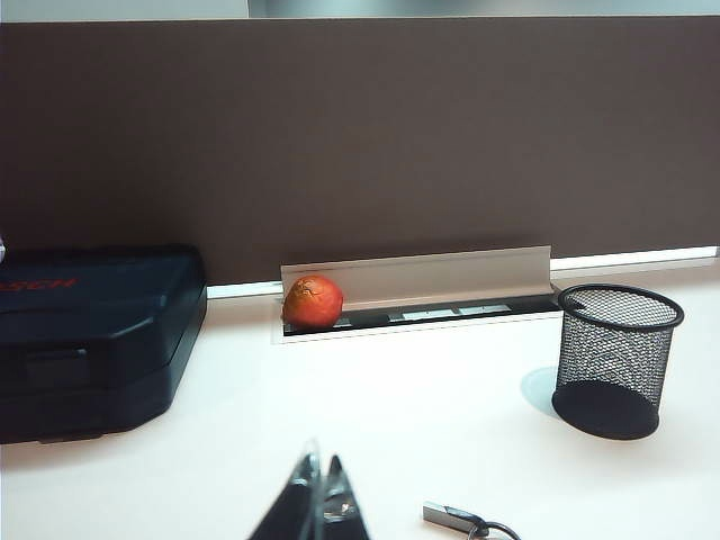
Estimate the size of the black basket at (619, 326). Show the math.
True size ≈ 12.8 cm
Edge pixels: (591, 432), (626, 287)
Size in pixels = √((626 − 591)² + (432 − 287)²) = 149 px
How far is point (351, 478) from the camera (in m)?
0.371
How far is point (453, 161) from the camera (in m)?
0.674
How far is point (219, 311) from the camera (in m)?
0.670
